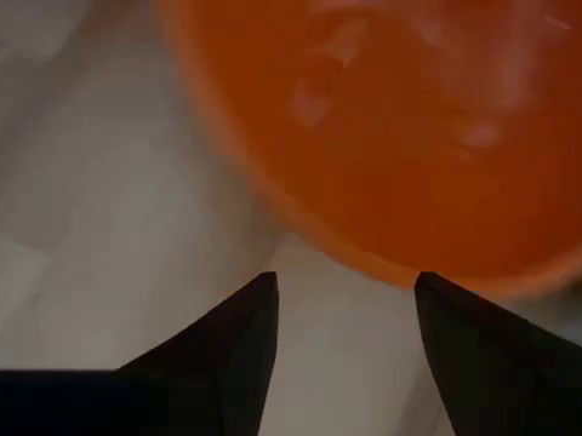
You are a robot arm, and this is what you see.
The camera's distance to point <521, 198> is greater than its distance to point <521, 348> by 4.3 inches.
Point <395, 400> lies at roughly 8.5 inches from the camera.
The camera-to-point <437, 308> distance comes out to 3.4 inches.
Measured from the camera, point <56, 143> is 7.3 inches away.
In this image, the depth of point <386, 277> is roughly 4.8 inches.
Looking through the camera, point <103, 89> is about 7.5 inches away.
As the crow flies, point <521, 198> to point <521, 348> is 5.1 inches.
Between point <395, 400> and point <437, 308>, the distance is 6.1 inches.
